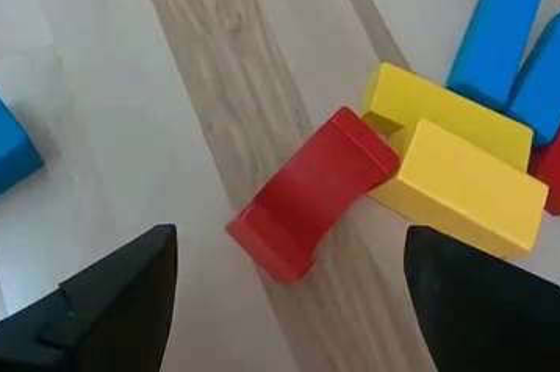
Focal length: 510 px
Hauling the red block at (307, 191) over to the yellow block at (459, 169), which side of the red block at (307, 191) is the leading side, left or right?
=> right
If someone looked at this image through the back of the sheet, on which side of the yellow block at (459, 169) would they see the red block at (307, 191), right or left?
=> right
